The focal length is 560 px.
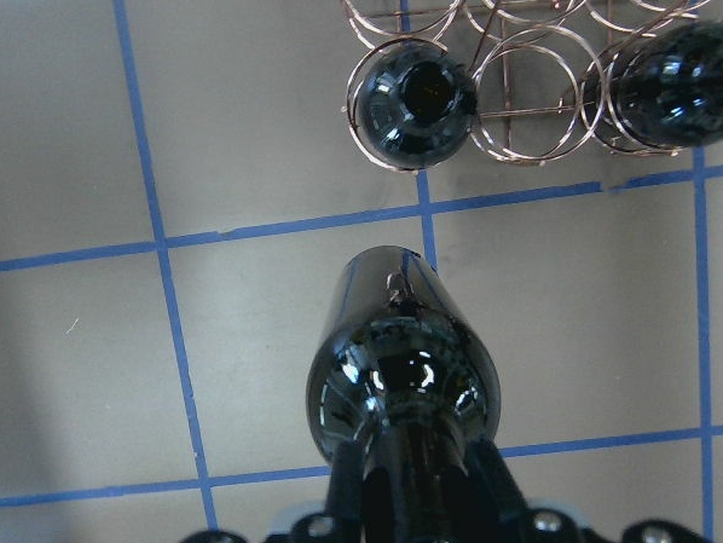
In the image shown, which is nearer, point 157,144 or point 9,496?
point 157,144

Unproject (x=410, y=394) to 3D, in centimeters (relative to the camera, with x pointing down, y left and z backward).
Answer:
(3.9, -1.6, -17.9)

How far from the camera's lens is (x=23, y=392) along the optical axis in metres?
0.558

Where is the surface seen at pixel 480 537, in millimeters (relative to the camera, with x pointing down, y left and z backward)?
(57, -25, -119)

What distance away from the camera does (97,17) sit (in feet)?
1.610

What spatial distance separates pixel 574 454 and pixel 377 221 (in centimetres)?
28.9

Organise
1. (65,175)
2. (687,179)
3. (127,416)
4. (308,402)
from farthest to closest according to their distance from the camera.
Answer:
(127,416)
(65,175)
(687,179)
(308,402)

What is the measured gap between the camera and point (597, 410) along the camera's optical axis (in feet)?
1.698

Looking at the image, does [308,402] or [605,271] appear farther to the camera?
[605,271]

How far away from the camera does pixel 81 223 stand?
524 mm

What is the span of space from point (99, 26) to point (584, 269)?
47.9cm

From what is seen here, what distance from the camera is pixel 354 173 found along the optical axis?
49.8 centimetres

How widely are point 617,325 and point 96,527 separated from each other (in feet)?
1.811

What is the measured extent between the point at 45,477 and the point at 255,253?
0.321 meters

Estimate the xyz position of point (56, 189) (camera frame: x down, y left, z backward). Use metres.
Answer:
(-0.076, 0.280, -0.520)

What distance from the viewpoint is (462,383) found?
0.189 metres

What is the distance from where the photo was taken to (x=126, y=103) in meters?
0.502

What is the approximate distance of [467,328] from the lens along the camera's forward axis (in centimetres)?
20.6

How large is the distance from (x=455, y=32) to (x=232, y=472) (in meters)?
0.459

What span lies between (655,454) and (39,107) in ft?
2.142

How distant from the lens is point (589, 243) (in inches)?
19.38

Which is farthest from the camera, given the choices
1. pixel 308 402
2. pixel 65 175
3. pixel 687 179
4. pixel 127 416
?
pixel 127 416

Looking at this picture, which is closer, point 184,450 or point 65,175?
point 65,175
